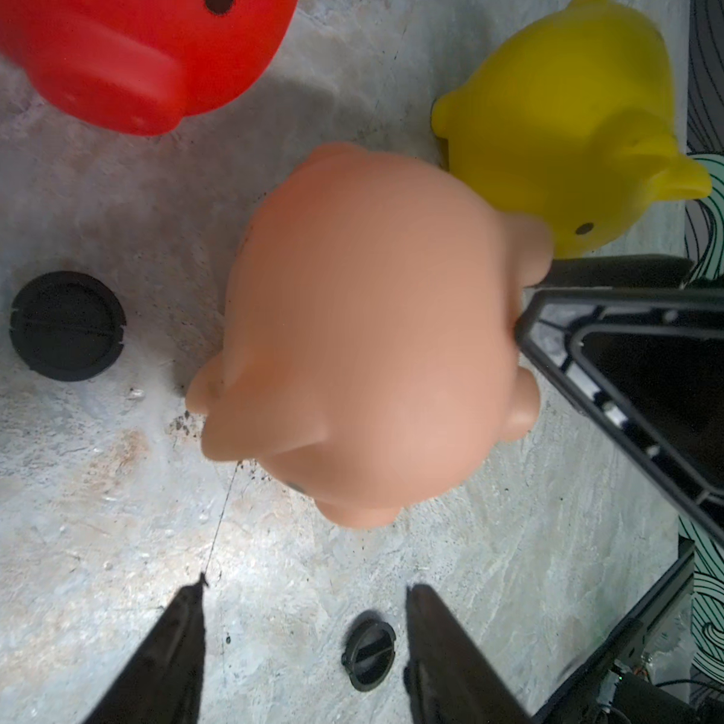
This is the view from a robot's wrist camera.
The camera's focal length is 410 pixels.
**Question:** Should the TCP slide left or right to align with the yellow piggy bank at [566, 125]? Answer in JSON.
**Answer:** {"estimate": "right"}

